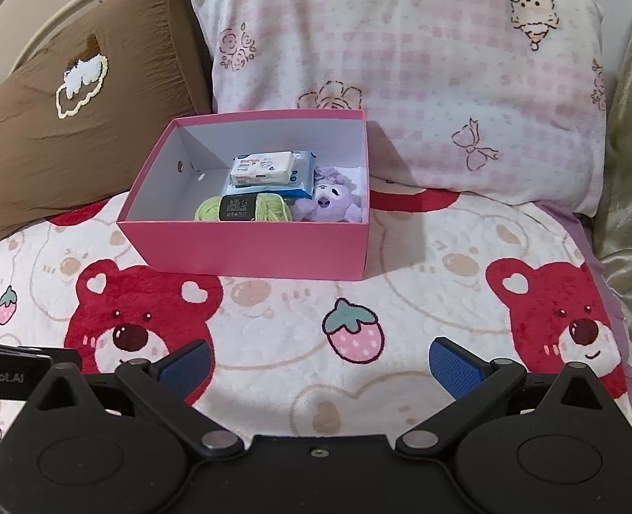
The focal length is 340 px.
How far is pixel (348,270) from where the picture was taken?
15.1 in.
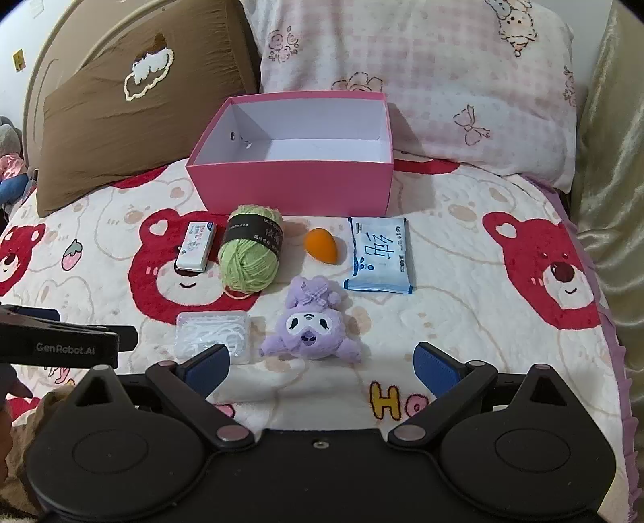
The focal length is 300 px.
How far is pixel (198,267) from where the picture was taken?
15.5 in.
